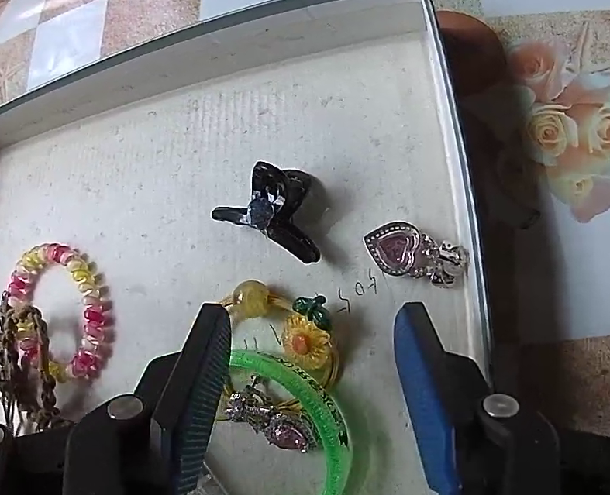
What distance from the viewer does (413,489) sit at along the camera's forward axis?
14.7 cm

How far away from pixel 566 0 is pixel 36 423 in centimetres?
31.2

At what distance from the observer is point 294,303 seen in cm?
15.9

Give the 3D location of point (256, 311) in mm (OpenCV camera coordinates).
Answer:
(-17, 22, 165)

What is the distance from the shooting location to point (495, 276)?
152 mm

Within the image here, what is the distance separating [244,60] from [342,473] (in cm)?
16.5

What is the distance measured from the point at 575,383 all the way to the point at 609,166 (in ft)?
0.250

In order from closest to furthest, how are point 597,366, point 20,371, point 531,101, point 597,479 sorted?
1. point 597,479
2. point 597,366
3. point 531,101
4. point 20,371

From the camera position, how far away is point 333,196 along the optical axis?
172 millimetres

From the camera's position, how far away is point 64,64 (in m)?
0.240

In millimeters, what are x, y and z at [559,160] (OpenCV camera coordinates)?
(90, -29, 149)

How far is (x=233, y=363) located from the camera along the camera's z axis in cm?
16.0

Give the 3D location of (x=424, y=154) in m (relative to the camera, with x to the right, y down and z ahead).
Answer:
(0.043, -0.033, 0.164)

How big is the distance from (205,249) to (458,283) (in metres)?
0.097

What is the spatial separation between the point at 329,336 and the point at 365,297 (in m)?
0.019

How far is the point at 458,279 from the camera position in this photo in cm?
15.4

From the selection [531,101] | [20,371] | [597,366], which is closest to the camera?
[597,366]

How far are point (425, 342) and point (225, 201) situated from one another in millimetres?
113

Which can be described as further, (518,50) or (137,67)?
(137,67)

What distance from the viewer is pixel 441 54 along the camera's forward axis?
13.6cm

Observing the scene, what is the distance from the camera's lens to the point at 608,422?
0.130 meters

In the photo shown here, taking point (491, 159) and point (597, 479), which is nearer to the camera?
point (597, 479)
